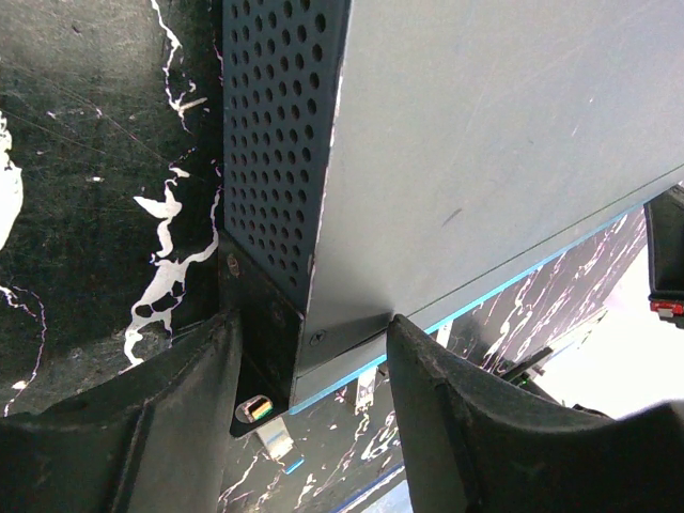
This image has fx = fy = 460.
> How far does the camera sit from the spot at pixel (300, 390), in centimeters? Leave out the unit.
13.8
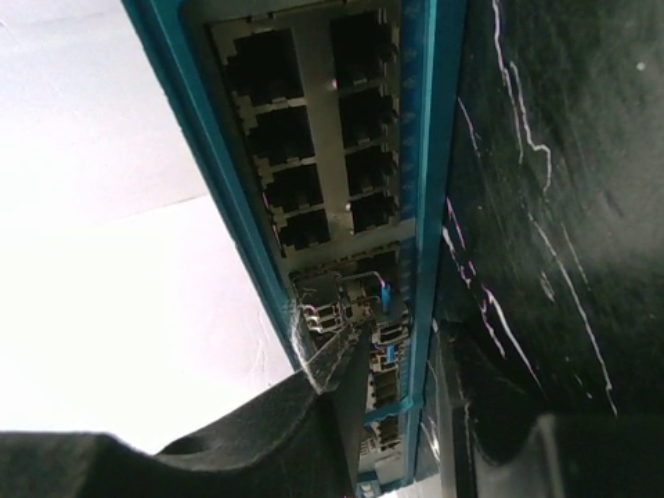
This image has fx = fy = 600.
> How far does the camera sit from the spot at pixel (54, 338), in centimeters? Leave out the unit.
95.2
